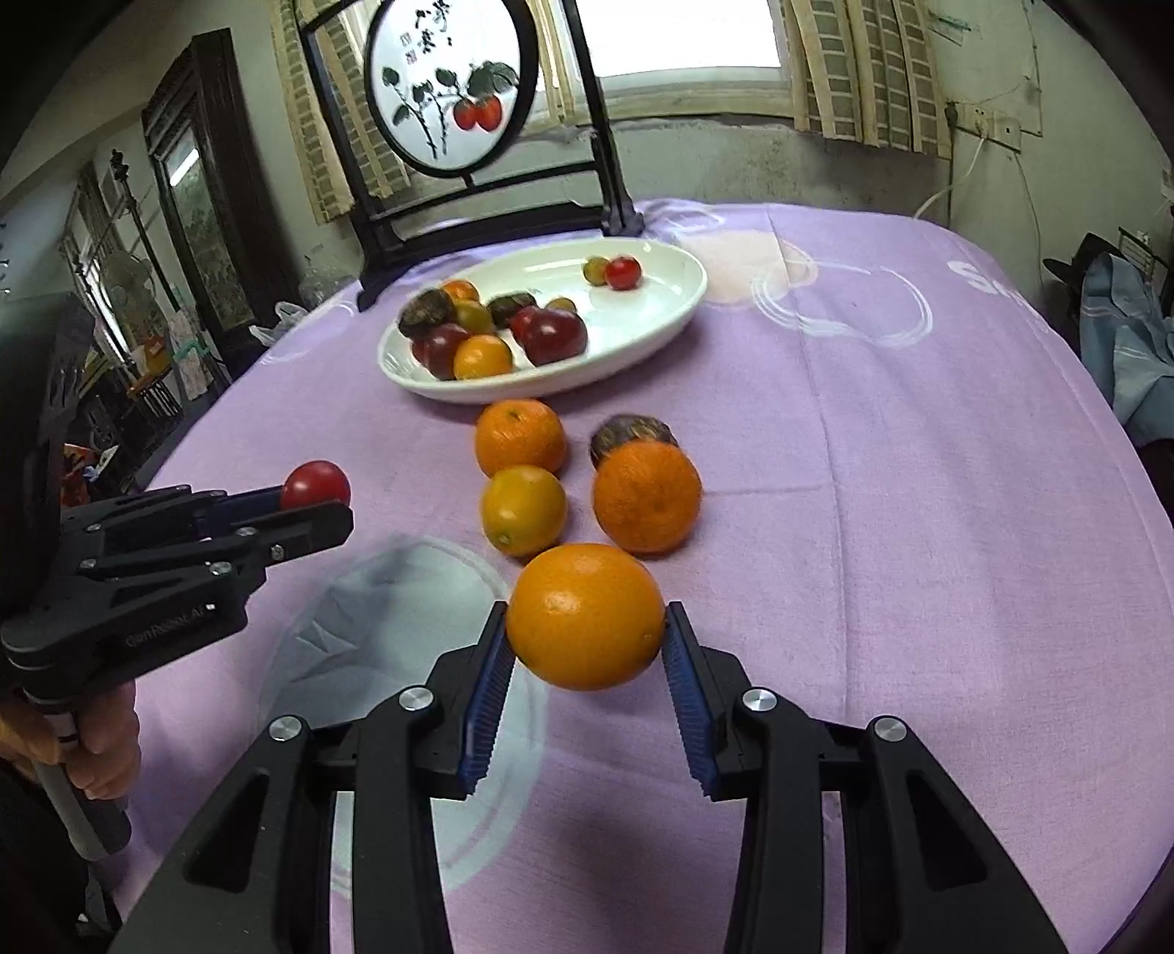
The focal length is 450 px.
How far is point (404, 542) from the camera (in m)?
0.218
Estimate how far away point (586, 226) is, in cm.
43.5
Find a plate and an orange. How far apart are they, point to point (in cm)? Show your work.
Plate: at (661, 294), depth ≈ 32.7 cm
Orange: at (585, 617), depth ≈ 9.9 cm
Gap across the image ≈ 19.7 cm
Depth gap = 32.7 - 9.9 = 22.8 cm
Straight-line distance = √(gap across the image² + depth gap²) = √(19.7² + 22.8²) = 30.1 cm
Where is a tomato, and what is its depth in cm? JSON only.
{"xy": [316, 485], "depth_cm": 15.3}
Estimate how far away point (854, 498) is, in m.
0.179
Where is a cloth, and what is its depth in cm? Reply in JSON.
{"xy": [881, 514], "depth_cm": 16.9}
